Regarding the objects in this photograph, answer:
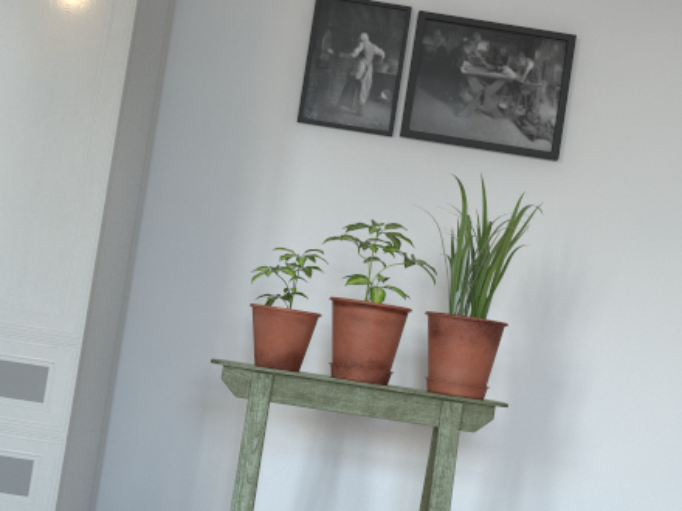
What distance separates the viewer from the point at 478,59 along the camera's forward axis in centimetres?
358

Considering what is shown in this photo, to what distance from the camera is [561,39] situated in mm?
3573

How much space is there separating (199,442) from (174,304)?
0.36 m

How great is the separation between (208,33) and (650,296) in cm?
134

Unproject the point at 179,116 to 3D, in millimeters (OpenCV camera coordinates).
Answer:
(-419, -359, 3562)

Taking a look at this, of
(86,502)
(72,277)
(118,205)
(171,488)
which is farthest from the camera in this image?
(171,488)

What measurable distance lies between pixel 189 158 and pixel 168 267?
286 mm

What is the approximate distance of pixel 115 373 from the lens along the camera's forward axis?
339 centimetres

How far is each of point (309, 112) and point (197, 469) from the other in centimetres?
97

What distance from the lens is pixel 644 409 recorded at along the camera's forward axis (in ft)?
11.7

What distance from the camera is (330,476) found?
11.6ft

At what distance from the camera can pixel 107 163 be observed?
281cm

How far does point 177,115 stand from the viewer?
11.7ft

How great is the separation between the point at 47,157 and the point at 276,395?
2.36 feet

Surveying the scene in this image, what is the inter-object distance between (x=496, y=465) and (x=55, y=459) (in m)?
1.25

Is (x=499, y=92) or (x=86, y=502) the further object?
(x=499, y=92)

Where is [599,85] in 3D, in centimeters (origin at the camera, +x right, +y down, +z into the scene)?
(68, -44, 360)

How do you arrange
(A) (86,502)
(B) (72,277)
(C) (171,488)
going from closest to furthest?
(B) (72,277), (A) (86,502), (C) (171,488)

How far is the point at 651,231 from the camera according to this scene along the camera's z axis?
3.58 metres

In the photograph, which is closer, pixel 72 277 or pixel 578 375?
pixel 72 277

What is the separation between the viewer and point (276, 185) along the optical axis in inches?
140

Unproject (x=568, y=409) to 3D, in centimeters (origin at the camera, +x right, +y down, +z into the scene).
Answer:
(59, 40, 355)

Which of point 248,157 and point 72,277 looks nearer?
point 72,277
